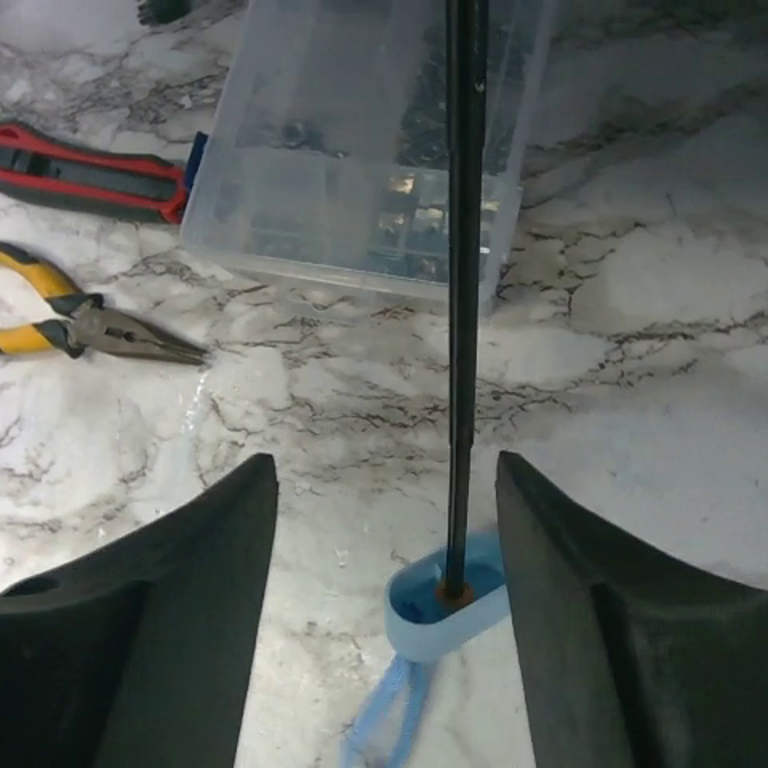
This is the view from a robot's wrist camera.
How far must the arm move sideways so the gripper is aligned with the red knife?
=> 189 mm to the left
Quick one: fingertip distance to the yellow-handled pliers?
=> 211 mm
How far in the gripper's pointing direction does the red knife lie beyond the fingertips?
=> 218 mm
